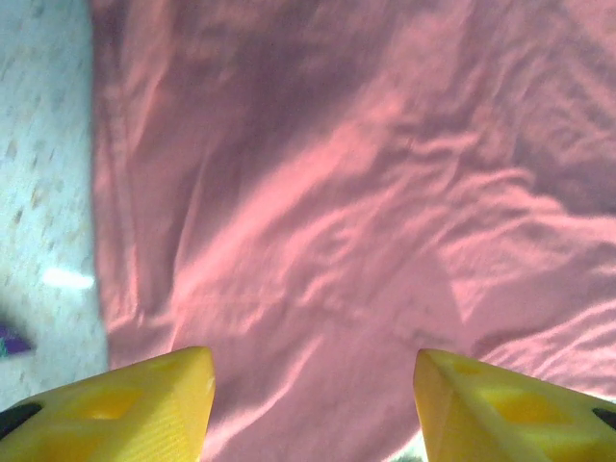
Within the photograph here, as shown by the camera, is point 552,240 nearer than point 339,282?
No

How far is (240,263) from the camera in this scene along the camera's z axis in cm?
19.5

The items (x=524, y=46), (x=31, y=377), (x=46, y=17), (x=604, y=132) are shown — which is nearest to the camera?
(x=46, y=17)

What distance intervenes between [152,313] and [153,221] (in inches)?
1.88

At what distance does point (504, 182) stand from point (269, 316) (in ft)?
0.548

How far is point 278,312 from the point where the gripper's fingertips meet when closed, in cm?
11.9

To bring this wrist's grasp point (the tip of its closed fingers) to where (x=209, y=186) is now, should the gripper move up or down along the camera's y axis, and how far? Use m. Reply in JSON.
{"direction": "up", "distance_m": 0.056}

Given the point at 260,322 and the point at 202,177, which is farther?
the point at 260,322

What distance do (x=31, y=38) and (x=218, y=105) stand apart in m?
0.073

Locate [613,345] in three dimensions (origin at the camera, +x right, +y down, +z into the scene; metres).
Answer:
(0.263, 0.099, 0.319)

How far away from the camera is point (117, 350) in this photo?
0.618ft

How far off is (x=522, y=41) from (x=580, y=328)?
9.01 inches

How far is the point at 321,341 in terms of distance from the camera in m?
0.225

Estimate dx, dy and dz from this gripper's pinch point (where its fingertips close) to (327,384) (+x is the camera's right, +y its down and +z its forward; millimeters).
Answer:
(11, 63, 142)

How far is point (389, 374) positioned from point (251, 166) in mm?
165

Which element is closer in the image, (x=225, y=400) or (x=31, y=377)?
(x=31, y=377)

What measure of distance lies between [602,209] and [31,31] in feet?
1.148

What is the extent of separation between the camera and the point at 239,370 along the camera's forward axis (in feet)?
0.699

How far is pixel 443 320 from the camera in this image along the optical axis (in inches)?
9.87

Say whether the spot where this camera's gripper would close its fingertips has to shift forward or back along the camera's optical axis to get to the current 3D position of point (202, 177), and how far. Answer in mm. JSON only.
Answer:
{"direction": "forward", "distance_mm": 85}

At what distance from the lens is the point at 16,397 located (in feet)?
0.588

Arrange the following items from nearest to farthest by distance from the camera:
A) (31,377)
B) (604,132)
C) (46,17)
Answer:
1. (46,17)
2. (31,377)
3. (604,132)

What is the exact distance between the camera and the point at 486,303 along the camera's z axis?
25.9 cm

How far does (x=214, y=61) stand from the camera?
0.166 metres

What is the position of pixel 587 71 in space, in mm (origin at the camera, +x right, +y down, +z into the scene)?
(175, -99, 231)

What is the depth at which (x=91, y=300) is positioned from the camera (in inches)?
6.99

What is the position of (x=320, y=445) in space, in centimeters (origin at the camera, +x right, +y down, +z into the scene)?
(0.9, 14.3, 24.8)
